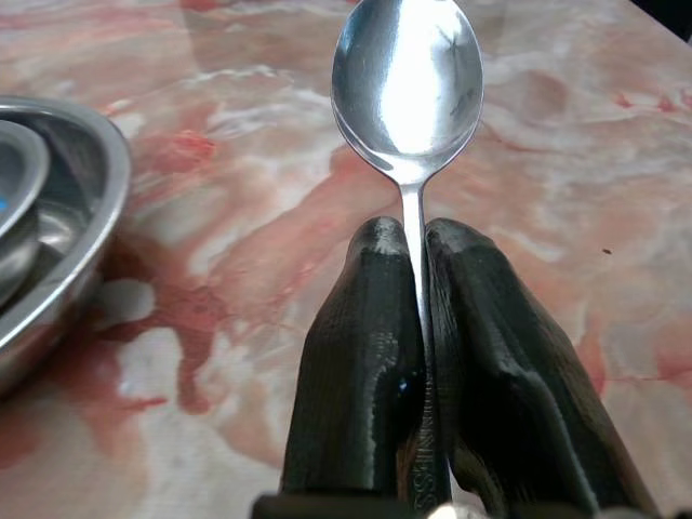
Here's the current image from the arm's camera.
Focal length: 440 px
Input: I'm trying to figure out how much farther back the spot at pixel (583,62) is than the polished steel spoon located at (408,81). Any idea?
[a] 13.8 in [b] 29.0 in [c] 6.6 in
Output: [c] 6.6 in
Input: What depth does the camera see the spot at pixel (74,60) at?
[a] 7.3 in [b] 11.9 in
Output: [b] 11.9 in
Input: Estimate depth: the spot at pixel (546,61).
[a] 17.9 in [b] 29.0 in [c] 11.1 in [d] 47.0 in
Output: [c] 11.1 in
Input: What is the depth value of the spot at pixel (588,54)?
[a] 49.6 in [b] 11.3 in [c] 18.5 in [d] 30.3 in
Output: [b] 11.3 in
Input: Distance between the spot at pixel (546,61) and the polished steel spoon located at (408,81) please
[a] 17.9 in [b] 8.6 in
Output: [b] 8.6 in
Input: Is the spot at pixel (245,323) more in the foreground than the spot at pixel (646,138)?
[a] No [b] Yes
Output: [b] Yes
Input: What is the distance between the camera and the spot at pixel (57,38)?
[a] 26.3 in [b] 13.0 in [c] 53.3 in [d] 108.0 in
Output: [b] 13.0 in
